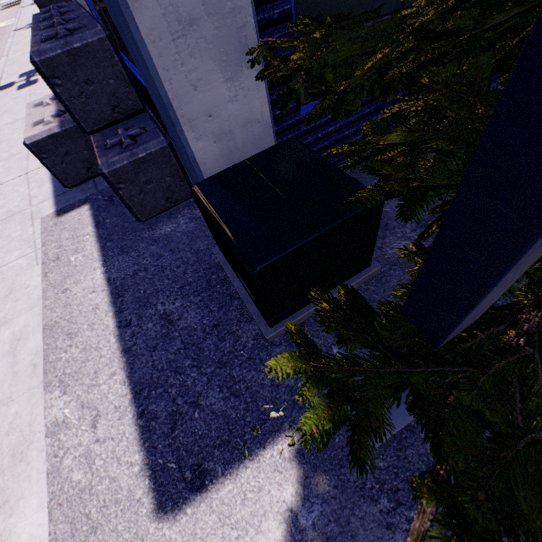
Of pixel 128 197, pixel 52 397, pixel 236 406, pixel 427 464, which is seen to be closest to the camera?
pixel 427 464

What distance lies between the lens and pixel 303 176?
252 cm

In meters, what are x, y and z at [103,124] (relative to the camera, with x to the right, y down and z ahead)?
(-2.40, -2.10, 3.89)

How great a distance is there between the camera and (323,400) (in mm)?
904

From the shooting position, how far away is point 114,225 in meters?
4.46

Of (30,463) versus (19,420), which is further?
(19,420)

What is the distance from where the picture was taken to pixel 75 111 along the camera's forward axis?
365 centimetres

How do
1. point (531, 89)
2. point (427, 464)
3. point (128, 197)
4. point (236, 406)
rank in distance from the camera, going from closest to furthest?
point (531, 89)
point (427, 464)
point (236, 406)
point (128, 197)

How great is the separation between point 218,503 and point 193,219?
3432 millimetres

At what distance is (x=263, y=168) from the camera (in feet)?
8.94

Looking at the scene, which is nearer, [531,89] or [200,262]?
[531,89]

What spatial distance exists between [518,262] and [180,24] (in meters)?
2.63

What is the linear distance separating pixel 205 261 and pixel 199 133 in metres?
1.60

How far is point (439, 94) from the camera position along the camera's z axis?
1466 millimetres

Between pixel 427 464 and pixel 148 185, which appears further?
pixel 148 185

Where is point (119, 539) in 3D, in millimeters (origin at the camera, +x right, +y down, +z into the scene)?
(-1198, 2125, 2148)

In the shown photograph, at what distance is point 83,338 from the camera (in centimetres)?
329

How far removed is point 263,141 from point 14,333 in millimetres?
4119

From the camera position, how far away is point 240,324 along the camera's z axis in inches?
119

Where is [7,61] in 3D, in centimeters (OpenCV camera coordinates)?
(-1296, -1030, 1331)

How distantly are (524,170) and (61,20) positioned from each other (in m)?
5.94

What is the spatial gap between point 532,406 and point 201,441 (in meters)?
2.40

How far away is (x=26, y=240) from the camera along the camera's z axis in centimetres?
471
